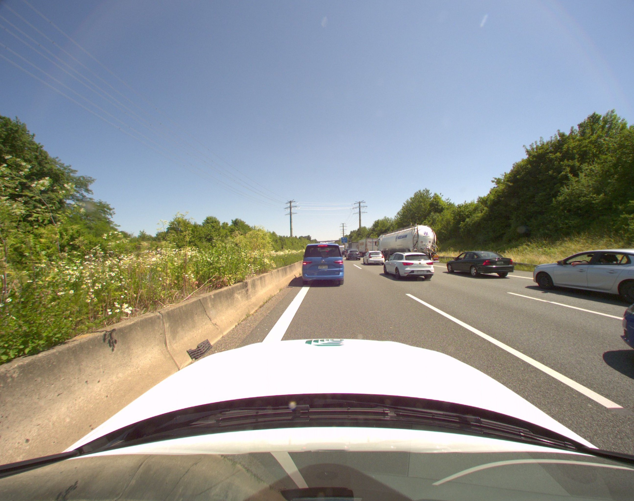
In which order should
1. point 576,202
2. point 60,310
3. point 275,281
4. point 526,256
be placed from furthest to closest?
point 576,202 > point 526,256 > point 275,281 > point 60,310

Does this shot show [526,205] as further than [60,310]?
Yes

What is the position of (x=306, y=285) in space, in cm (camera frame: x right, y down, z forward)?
(-67, 158, 1049)

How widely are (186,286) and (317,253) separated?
6.56m

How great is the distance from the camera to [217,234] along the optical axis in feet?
189

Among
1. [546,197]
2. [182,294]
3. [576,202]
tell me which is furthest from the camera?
[546,197]

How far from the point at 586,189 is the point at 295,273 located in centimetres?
2518

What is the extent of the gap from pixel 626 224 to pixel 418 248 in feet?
43.1

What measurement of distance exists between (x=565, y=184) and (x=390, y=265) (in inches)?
847

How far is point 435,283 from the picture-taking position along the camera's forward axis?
1058 centimetres

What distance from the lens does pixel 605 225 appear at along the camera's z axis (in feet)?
57.7

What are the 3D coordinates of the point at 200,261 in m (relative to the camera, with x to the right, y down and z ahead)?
(-2.80, 0.30, 5.52)

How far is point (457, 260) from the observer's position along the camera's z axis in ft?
48.3

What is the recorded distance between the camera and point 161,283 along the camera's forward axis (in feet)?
12.4

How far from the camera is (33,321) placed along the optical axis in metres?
1.91

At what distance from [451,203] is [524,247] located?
36010mm

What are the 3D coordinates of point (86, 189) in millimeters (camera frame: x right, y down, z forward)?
(-2800, -695, 2824)

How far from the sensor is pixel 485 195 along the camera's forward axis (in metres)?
34.2

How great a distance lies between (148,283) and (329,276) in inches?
280

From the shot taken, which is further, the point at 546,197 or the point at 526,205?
the point at 526,205

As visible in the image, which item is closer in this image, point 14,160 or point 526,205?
point 14,160

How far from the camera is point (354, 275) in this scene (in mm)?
14946

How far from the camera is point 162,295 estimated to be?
12.2 feet
